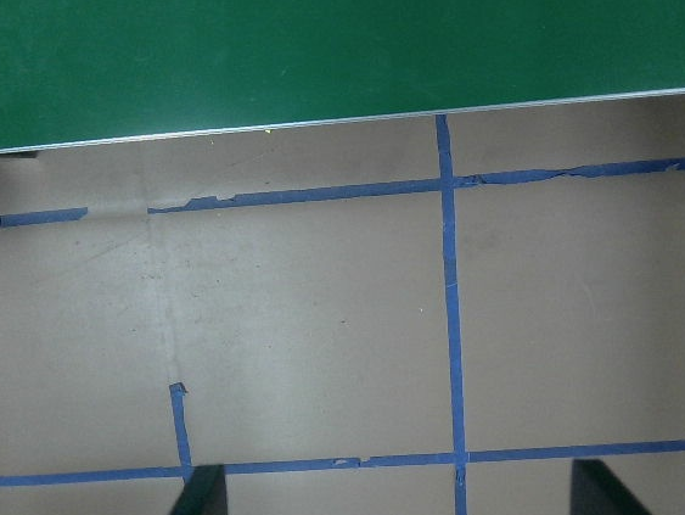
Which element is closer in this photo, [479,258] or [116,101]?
[116,101]

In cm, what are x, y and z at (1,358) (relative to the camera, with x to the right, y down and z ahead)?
(-30.7, 9.1, 51.1)

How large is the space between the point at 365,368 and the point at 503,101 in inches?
9.72

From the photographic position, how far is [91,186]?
48.2 centimetres

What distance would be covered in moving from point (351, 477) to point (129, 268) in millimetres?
270

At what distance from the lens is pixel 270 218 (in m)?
0.476

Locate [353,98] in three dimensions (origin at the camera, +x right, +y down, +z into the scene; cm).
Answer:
(0.7, -10.7, 37.9)

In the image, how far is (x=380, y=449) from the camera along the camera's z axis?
499 mm

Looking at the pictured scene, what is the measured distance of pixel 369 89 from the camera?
0.378m

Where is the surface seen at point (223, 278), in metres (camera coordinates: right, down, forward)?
(-0.102, 0.018, 0.486)

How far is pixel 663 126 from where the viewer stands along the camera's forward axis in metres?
0.444

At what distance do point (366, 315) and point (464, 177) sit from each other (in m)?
0.142

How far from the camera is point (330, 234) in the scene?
0.475 metres

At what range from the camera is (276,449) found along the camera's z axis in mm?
506

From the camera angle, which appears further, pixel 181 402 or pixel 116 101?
pixel 181 402

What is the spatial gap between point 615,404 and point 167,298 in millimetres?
399

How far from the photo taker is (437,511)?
0.504m

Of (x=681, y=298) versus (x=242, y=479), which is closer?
(x=681, y=298)

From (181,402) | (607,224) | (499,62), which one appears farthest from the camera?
(181,402)

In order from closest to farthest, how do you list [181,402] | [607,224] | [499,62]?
1. [499,62]
2. [607,224]
3. [181,402]

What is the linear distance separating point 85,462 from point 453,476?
1.106 ft

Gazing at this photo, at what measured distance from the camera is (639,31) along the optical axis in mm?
363

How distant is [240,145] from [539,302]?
0.927ft
